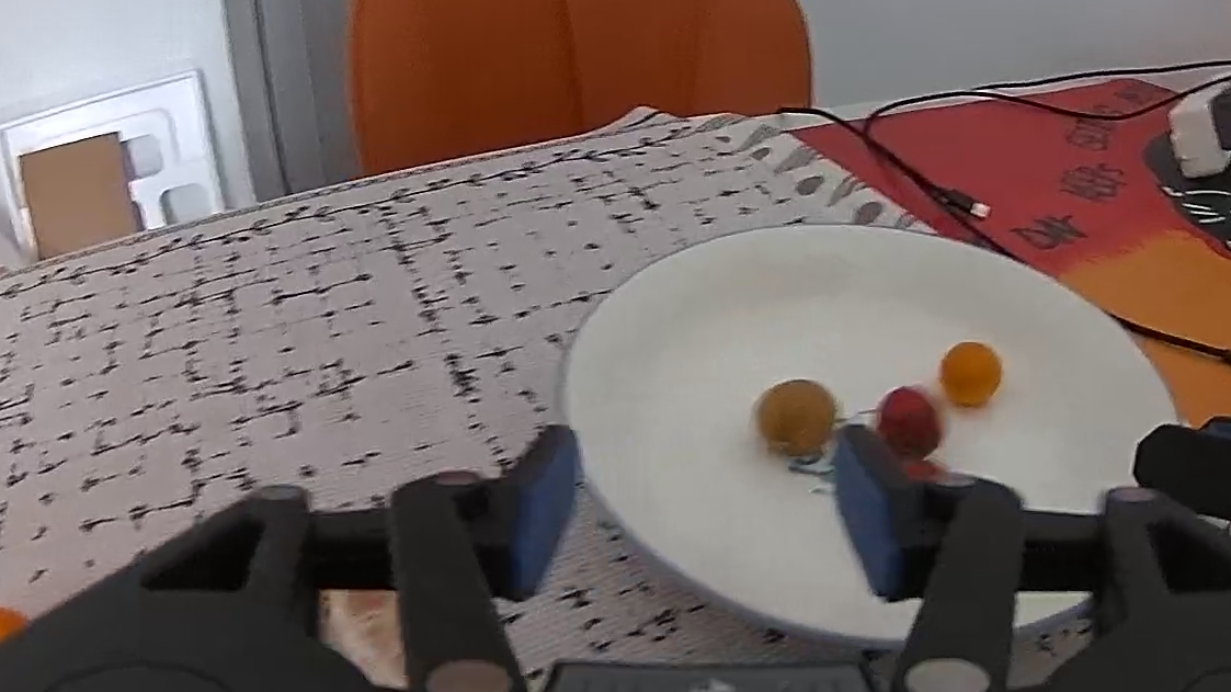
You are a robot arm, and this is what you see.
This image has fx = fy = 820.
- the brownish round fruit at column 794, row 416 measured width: 3 centimeters.
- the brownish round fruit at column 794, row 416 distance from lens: 26 centimeters.
